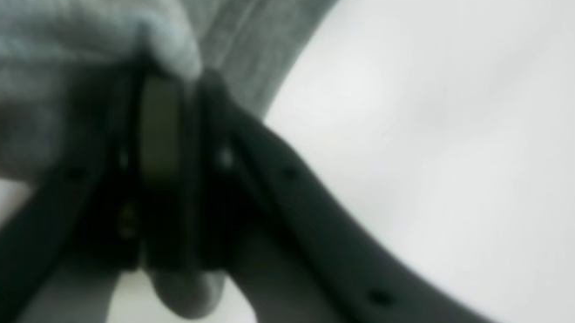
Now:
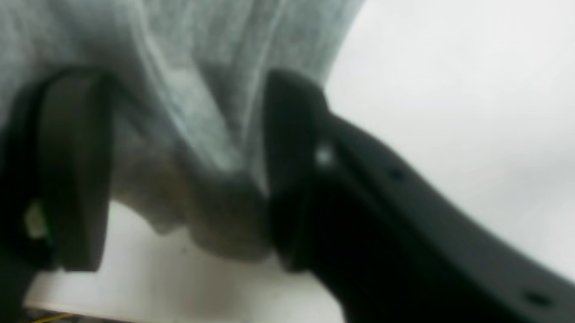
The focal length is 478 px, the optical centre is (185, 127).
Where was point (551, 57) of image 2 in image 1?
[351, 189]
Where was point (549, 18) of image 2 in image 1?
[349, 160]
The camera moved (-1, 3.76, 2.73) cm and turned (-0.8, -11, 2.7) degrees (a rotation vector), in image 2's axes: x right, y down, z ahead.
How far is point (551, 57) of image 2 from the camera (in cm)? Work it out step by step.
Same point in image 1: (351, 189)
Lens distortion: small
Corrected for the turn = (351, 189) rotated by (0.8, 11, -2.7) degrees = (465, 177)
Shift in y = 177 − 57 = 120 px
Pixels from centre = 177 − 127 = 50 px
Depth = (focal length × move down − pixels from centre × move ahead) / shift = (478 × 3.76 − 50 × 2.73) / 120 = (1797.28 − 136.5) / 120 = 1660.78 / 120 = 13.8 cm
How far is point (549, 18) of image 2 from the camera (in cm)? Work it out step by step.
Same point in image 1: (349, 160)
Lens distortion: small
Corrected for the turn = (349, 160) rotated by (0.8, 11, -2.7) degrees = (461, 145)
Shift in y = 145 − 18 = 127 px
Pixels from centre = 145 − 127 = 18 px
Depth = (focal length × move down − pixels from centre × move ahead) / shift = (478 × 3.76 − 18 × 2.73) / 127 = (1797.28 − 49.14) / 127 = 1748.14 / 127 = 13.8 cm
